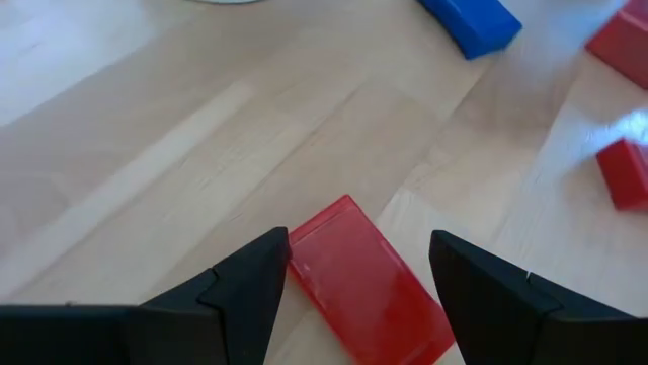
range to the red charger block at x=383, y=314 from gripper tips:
0.027 m
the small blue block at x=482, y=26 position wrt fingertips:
0.078 m right, 0.077 m up, 0.108 m forward
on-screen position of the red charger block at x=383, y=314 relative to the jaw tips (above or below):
below
